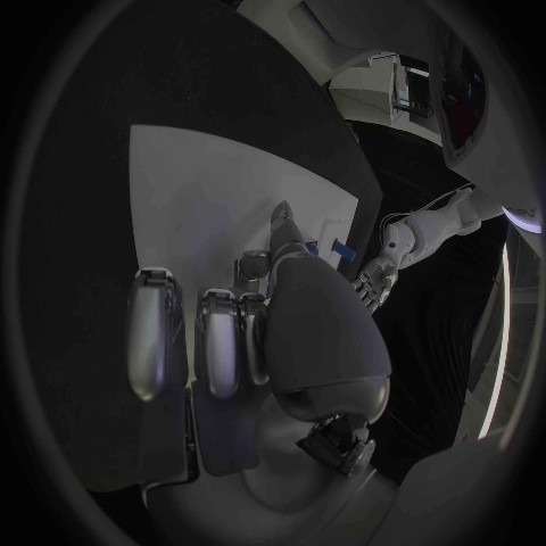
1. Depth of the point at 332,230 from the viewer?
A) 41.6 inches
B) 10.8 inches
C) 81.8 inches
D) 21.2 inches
B) 10.8 inches
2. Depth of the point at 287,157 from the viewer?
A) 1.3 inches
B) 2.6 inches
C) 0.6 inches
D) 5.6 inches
D) 5.6 inches
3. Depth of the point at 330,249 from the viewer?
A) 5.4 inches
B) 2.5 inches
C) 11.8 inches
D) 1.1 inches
C) 11.8 inches
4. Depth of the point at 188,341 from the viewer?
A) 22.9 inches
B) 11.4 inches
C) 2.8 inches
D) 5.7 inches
D) 5.7 inches
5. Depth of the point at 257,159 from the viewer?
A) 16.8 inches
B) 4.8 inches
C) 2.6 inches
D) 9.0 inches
B) 4.8 inches
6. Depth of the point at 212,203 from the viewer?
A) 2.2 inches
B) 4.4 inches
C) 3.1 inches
B) 4.4 inches
